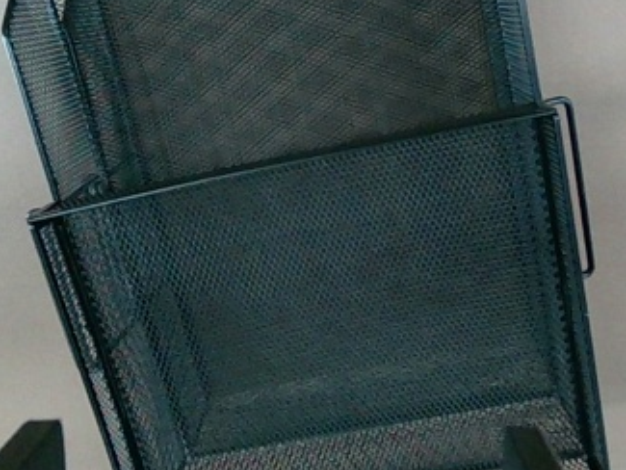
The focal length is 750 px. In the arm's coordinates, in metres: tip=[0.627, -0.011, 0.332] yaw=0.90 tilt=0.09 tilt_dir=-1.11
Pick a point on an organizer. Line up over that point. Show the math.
Organizer: at (307, 237)
Going straight down, the gripper lands at: (337, 163)
Gap right in the image ~ -0.021 m
Gap up in the image ~ -0.049 m
Image right, in the arm's axes = (cos(yaw), sin(yaw)) = (cos(0.90), sin(0.90)) = (0.622, 0.783)
Image up, in the arm's axes = (-sin(yaw), cos(yaw)) = (-0.783, 0.622)
Move = gap right * image right + gap up * image up = -0.021 * (0.622, 0.783) + (-0.049) * (-0.783, 0.622) = (0.025, -0.047) m
New position = tip + move = (0.627, -0.011) + (0.025, -0.047) = (0.652, -0.058) m
Length of the move = sqrt(0.025**2 + (-0.047)**2) = 0.053 m
Lined up to begin with (within 0.02 m)? 0.053 >= 0.02, so no
